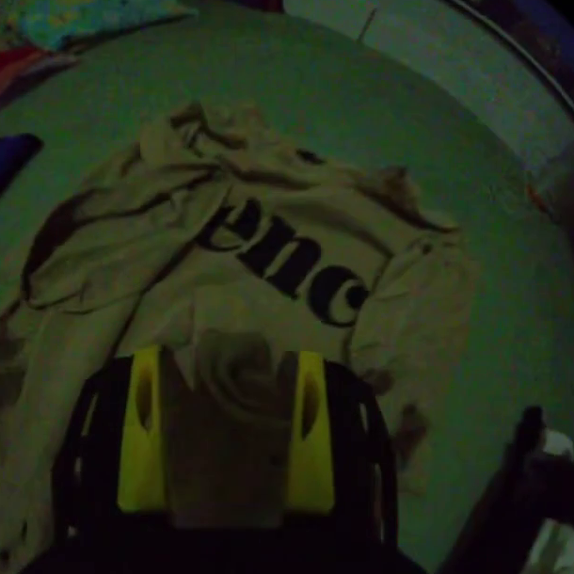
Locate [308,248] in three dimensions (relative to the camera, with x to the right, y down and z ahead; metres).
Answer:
(0.016, -0.028, 0.200)

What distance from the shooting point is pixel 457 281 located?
22.3cm

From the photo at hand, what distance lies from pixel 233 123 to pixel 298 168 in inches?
3.54

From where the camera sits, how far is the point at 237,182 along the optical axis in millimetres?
216

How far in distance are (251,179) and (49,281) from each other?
7.10 inches

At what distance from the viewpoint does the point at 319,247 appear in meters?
0.203

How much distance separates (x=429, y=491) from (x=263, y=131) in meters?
0.343

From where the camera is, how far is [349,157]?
0.274 metres

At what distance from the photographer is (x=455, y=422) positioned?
0.542 ft

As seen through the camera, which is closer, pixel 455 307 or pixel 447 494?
pixel 447 494

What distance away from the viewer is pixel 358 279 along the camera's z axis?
199 mm

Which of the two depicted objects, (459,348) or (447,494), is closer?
(447,494)

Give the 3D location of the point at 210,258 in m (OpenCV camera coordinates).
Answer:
(-0.051, -0.021, 0.179)

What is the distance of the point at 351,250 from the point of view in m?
0.208

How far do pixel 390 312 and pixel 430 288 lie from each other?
53 mm

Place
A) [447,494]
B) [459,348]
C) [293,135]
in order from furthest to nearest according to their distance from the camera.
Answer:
[293,135]
[459,348]
[447,494]

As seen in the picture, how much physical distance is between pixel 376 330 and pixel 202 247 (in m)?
0.133

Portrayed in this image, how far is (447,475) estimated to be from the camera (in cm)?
14.5

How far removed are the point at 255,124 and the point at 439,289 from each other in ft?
0.769

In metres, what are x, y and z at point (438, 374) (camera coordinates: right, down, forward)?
(0.116, 0.056, 0.178)

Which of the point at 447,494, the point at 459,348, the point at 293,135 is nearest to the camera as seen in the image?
the point at 447,494

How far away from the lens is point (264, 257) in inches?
7.57
